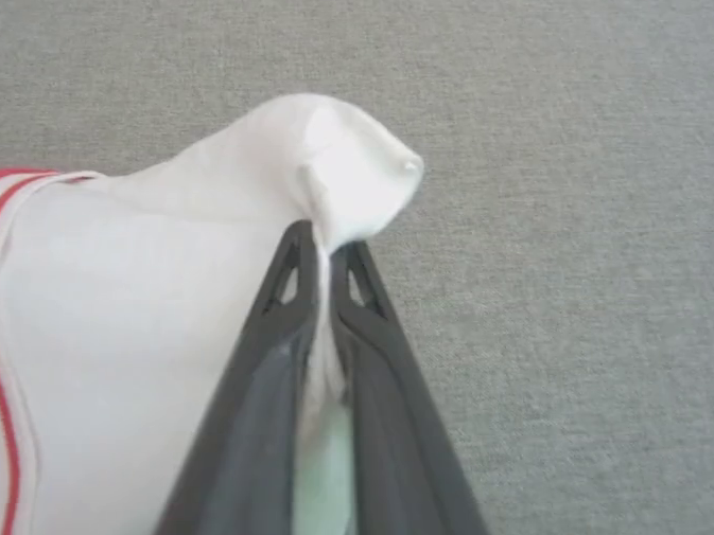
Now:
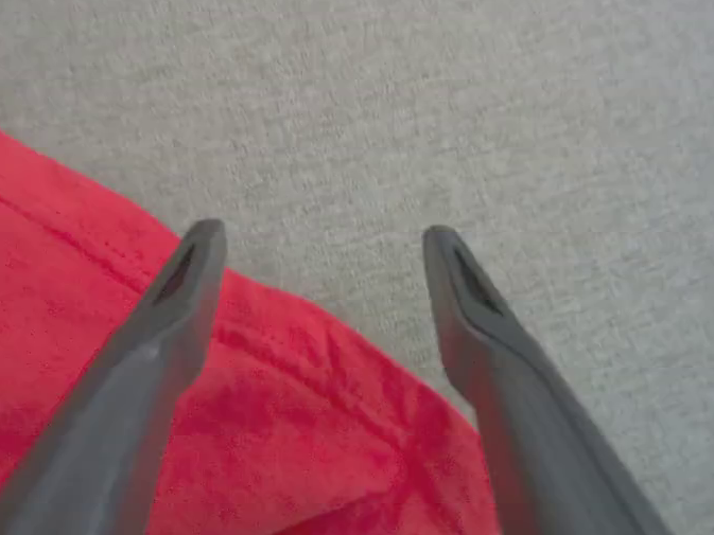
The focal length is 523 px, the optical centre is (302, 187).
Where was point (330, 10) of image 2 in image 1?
[691, 413]
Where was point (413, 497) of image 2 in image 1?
out of view
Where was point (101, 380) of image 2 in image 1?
on the gripper
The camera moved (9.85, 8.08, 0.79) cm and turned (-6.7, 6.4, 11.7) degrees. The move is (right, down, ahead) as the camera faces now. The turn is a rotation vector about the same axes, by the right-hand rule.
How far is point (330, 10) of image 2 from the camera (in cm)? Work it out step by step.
Match in image 1: (691, 413)
Lens distortion: too large to triangulate
Depth ≈ 16.2 cm
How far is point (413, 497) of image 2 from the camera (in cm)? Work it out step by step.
Match in image 1: out of view, so can't triangulate
Depth ≈ 12.6 cm
